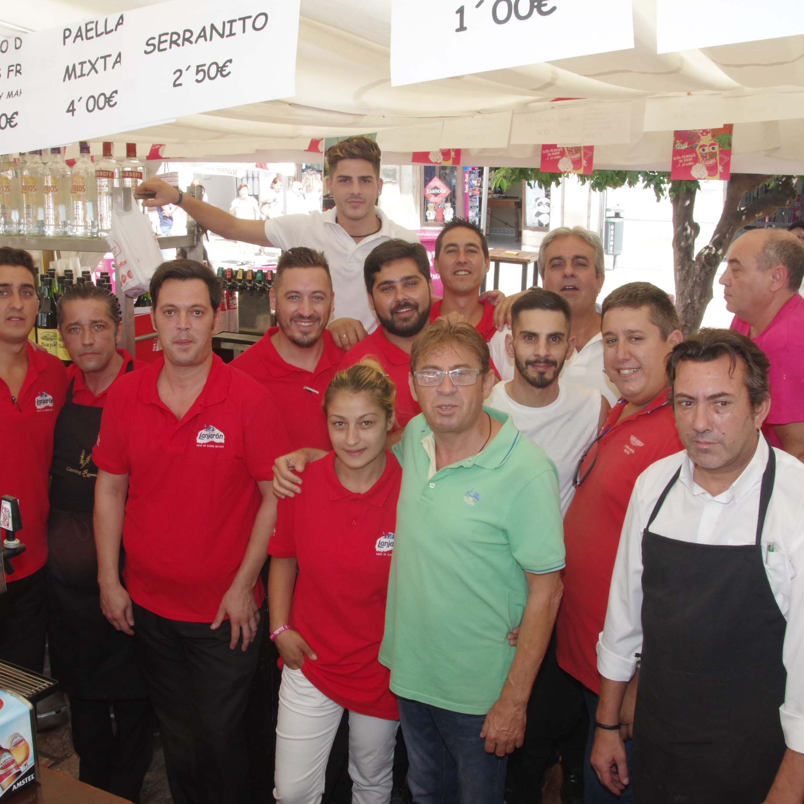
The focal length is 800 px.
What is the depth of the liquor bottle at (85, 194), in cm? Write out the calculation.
Edge pixels: (83, 141), (83, 236)
True size ≈ 39.9 cm
Size in pixels = 236 - 141 = 95 px
Depth = focal length · true size / size in pixels = 800 · 39.9 / 95 = 336.0 cm
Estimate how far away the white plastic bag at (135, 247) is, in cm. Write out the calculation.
Edge pixels: (114, 208), (136, 297)
True size ≈ 32.7 cm
Size in pixels = √((136 - 114)² + (297 - 208)²) = 92 px
Depth = focal length · true size / size in pixels = 800 · 32.7 / 92 = 284.3 cm
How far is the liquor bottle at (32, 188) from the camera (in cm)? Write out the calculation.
Edge pixels: (32, 152), (32, 235)
True size ≈ 35.5 cm
Size in pixels = 235 - 152 = 83 px
Depth = focal length · true size / size in pixels = 800 · 35.5 / 83 = 342.2 cm
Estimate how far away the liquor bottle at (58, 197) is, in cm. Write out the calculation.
Edge pixels: (56, 147), (56, 235)
True size ≈ 37.4 cm
Size in pixels = 235 - 147 = 88 px
Depth = focal length · true size / size in pixels = 800 · 37.4 / 88 = 340.0 cm
